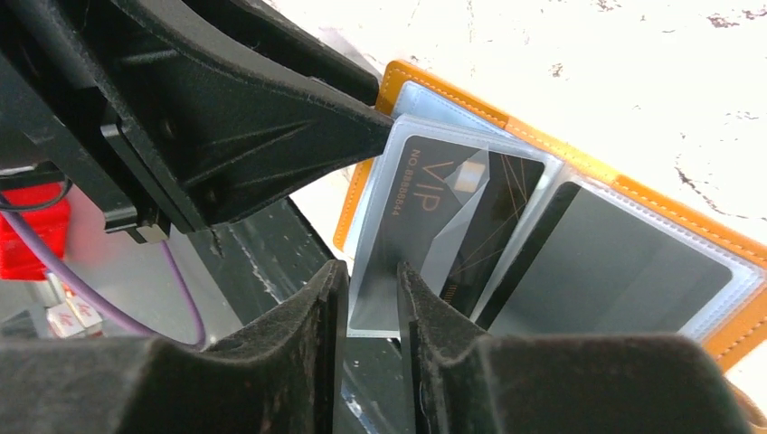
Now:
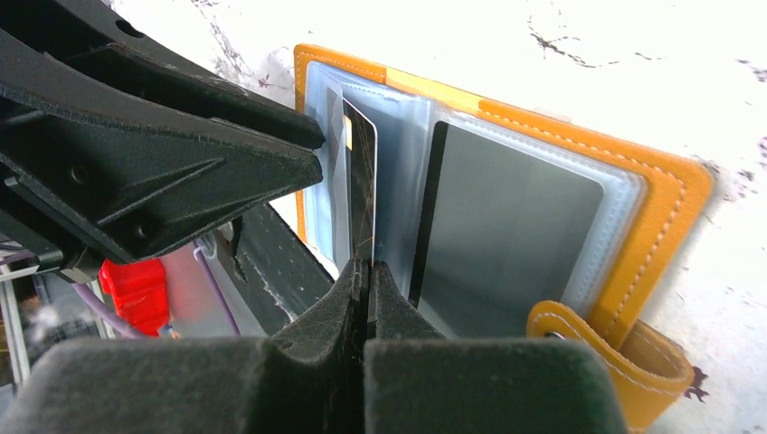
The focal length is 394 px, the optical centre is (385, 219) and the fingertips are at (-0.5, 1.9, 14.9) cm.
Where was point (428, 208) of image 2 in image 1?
[530, 250]
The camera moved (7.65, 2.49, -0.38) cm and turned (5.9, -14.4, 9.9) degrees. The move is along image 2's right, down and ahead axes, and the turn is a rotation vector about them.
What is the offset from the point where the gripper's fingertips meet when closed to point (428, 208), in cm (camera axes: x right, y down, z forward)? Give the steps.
In image 1: (530, 250)
Lens distortion: small
Corrected for the turn = (530, 250) rotated by (-5.9, 14.4, -9.9) degrees = (667, 260)
Shift in x = 667 - 428 = 239 px
Pixels from centre = 667 - 385 = 282 px
Depth = (focal length * move right - pixels from centre * move ahead) / shift = (394 * 7.65 - 282 * (-0.38)) / 239 = (3014.1 - (-107.16)) / 239 = 3121.26 / 239 = 13.1 cm
Right of the camera = (x - centre x) * depth / focal length = (428 - 385) * 13.1 / 394 = 1.4 cm
Down from the camera = (y - centre y) * depth / focal length = (208 - 219) * 13.1 / 394 = -0.4 cm
Offset = (right, down, depth) - fingertips = (1.4, -0.4, 13.1) - (-0.5, 1.9, 14.9) = (1.9, -2.3, -1.8) cm
If I closed now, would that point be between the fingertips? no
